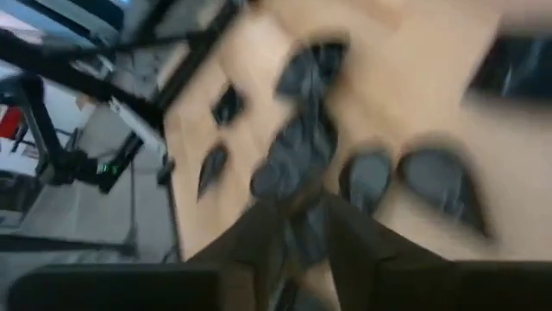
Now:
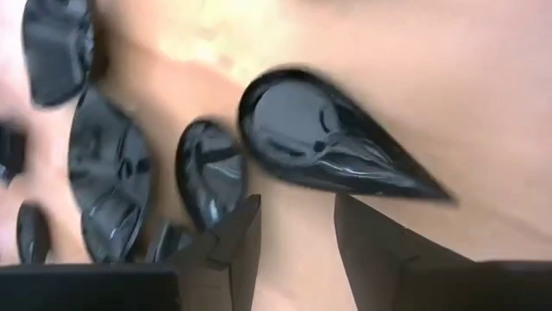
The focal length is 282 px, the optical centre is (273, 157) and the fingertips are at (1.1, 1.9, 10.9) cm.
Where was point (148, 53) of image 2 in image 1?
[356, 96]
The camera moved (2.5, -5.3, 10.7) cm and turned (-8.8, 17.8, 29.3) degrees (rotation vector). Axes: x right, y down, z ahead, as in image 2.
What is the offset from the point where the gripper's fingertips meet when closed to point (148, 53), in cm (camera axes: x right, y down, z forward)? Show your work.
In image 1: (356, 96)
Lens distortion: small
With the camera's turn undone = (356, 96) rotated by (8.8, -17.8, -29.3) degrees = (219, 40)
Shift in x = 219 - 148 = 71 px
Pixels from centre = 219 - 273 = -54 px
Depth = (focal length * move right - pixels from centre * move ahead) / shift = (282 * 2.5 - (-54) * 10.7) / 71 = (705 - (-577.8)) / 71 = 1282.8 / 71 = 18.1 cm
Right of the camera = (x - centre x) * depth / focal length = (148 - 273) * 18.1 / 282 = -8.0 cm
Down from the camera = (y - centre y) * depth / focal length = (53 - 157) * 18.1 / 282 = -6.7 cm
From the fingertips = (right, down, depth) - fingertips = (-8.0, -6.7, 18.1) - (1.1, 1.9, 10.9) = (-9.1, -8.6, 7.2) cm
Is that point where the fingertips would close? no
